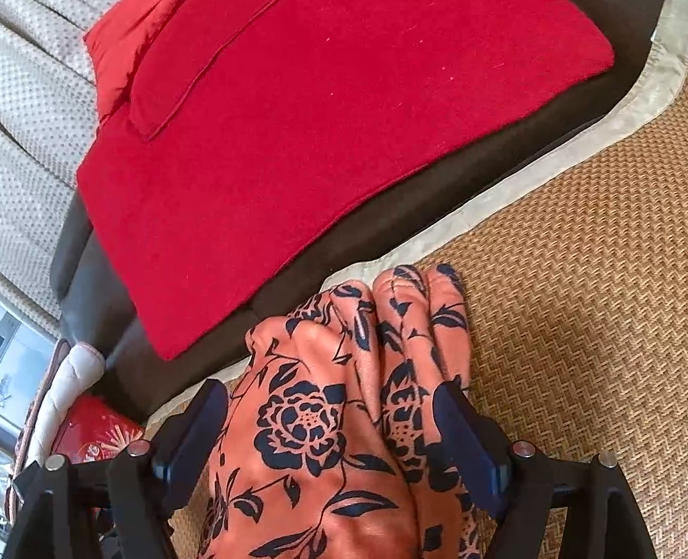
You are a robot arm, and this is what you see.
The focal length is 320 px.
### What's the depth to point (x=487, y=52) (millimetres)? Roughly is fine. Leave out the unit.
288

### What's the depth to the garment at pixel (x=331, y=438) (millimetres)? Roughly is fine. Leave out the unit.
165

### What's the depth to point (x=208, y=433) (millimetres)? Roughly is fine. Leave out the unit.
88

